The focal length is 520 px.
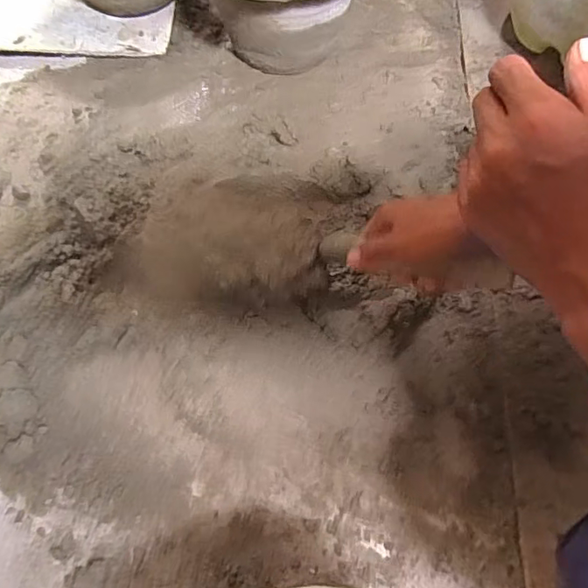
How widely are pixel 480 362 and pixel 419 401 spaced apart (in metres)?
0.081

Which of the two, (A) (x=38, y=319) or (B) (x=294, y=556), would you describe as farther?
(A) (x=38, y=319)

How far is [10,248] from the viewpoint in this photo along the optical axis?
2.097ft

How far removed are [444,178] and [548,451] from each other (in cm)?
34.8

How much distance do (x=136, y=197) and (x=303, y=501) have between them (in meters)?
0.367

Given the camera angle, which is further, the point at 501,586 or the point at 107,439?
the point at 107,439

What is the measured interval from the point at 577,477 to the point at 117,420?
1.560 ft

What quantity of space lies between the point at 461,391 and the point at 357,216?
0.225 meters

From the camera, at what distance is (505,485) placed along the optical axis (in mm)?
526

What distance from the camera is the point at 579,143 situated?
0.796 feet

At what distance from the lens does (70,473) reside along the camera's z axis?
55.3 cm

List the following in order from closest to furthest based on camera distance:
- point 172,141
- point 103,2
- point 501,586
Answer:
1. point 501,586
2. point 172,141
3. point 103,2

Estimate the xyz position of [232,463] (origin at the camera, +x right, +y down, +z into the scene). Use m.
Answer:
(-0.063, 0.172, 0.555)

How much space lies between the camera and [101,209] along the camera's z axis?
58.6 centimetres

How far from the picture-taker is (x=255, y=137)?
0.629 m

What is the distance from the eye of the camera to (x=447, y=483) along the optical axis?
1.766ft

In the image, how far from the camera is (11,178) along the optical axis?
0.681 metres

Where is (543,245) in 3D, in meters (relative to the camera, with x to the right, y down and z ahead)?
(0.128, -0.026, 0.261)

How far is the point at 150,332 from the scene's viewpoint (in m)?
0.599

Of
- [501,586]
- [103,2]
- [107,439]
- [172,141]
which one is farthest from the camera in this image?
[103,2]

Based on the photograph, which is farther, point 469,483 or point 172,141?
point 172,141

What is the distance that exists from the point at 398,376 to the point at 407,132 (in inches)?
13.39

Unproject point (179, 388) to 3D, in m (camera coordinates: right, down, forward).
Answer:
(-0.125, 0.101, 0.584)
